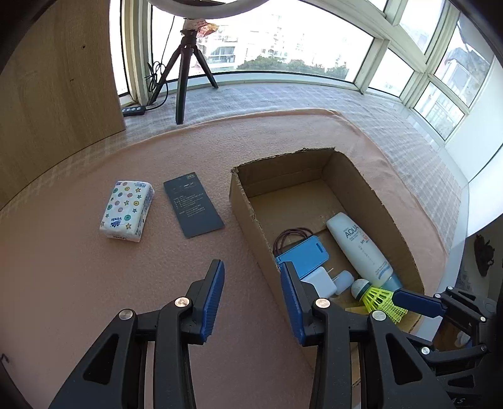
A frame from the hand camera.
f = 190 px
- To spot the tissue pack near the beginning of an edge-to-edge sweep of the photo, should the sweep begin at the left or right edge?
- Left.
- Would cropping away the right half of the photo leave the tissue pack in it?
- Yes.
